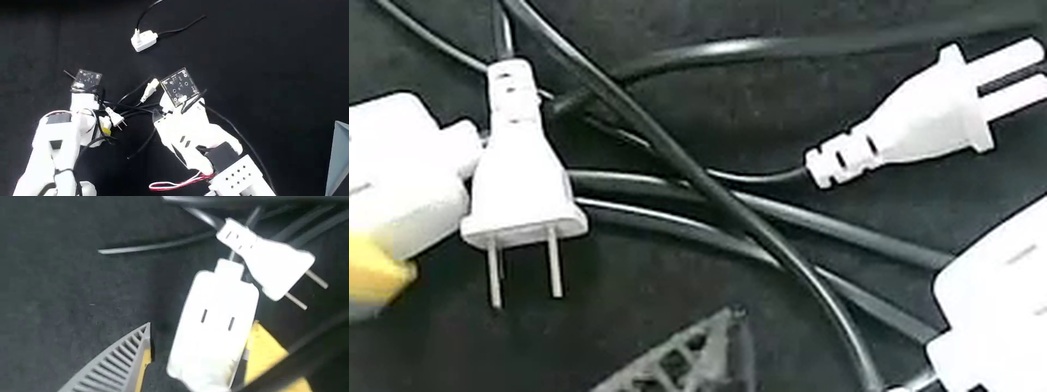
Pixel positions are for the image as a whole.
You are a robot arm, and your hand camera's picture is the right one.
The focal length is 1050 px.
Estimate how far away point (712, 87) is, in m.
0.234
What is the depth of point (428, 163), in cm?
20.9
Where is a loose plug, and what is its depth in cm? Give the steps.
Pixel: (936, 105)
Edge pixels: (872, 170), (1038, 44)
Size in pixels = sqrt((1038 - 872)^2 + (170 - 44)^2) = 208 px
Actual size: about 4.3 cm
Depth = focal length * actual size / size in pixels = 1050 * 4.3 / 208 = 21.7 cm
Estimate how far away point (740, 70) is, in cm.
23.6
